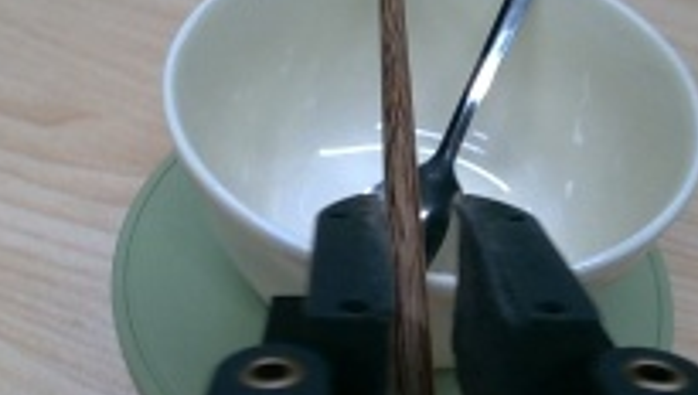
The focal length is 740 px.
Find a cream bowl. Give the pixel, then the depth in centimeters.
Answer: 219,45, 18.6 centimetres
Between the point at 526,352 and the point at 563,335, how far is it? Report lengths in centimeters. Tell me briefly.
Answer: Straight-line distance, the point at 563,335 to the point at 526,352: 0.4 centimetres.
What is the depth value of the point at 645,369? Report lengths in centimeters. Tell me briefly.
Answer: The estimated depth of the point at 645,369 from the camera is 7.1 centimetres.
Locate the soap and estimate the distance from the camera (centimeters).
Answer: This photo doesn't show any soap.
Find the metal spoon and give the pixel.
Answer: 505,15
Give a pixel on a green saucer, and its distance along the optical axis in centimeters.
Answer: 161,287, 20.5 centimetres
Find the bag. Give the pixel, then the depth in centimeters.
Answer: I'd need a view that shows the bag, and this one doesn't.
